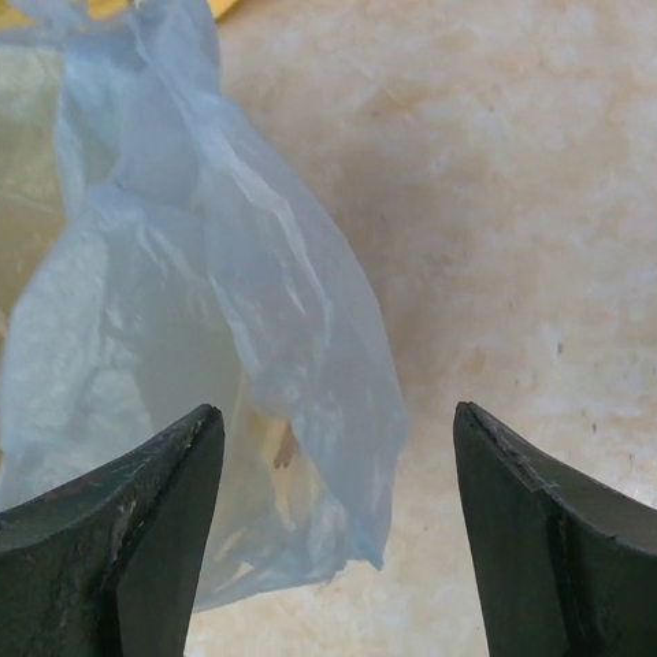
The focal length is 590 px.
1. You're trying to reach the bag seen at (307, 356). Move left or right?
Left.
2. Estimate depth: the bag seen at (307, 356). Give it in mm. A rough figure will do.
190 mm.
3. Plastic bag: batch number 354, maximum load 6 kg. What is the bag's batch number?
The bag's batch number is 354.
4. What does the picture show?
A crumpled, translucent pale blue plastic bag lies on a mottled beige surface, with two dark gripper fingers reaching in from the bottom.
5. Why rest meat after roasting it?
Resting lets the juices settle back into the meat, so less runs out when it is carved.
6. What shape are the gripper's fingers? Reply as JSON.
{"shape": "tapered"}
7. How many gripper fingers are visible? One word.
Two
